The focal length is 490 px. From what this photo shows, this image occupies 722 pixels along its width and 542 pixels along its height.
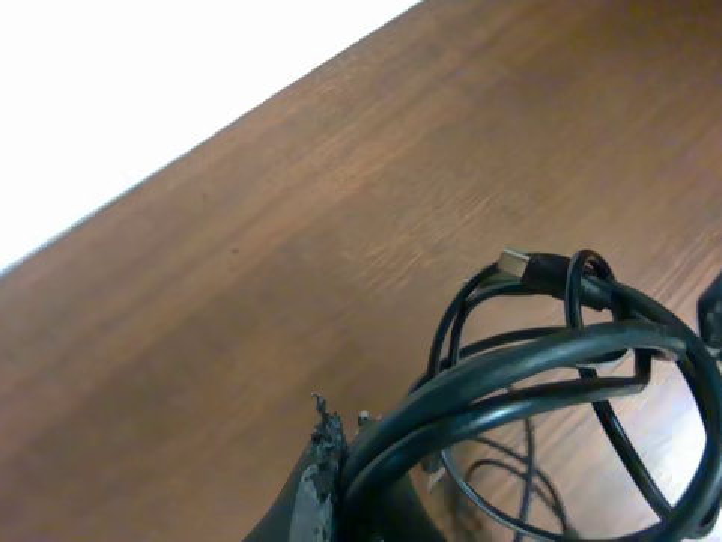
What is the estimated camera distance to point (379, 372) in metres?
0.384

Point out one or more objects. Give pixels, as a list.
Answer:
- metal-tipped plug (521, 264)

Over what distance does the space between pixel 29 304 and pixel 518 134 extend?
47.6cm

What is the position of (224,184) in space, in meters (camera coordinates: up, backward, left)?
(0.083, -0.466, 0.130)

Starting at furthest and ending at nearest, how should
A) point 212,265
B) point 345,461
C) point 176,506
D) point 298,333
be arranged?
point 212,265, point 298,333, point 176,506, point 345,461

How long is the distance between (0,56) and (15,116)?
0.046m

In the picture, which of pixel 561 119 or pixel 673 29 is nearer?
pixel 561 119

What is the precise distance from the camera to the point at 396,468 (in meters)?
0.076

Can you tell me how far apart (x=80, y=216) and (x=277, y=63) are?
0.787ft

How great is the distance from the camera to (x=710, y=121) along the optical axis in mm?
490

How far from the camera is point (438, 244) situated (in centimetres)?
43.3

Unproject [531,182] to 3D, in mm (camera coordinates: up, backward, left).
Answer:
(83, -461, -161)

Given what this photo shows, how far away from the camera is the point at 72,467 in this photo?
357 mm

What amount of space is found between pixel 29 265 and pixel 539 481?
0.459 metres

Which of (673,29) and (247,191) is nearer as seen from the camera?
(247,191)

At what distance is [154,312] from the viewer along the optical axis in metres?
0.410

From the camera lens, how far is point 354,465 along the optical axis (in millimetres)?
74

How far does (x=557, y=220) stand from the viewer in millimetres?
442
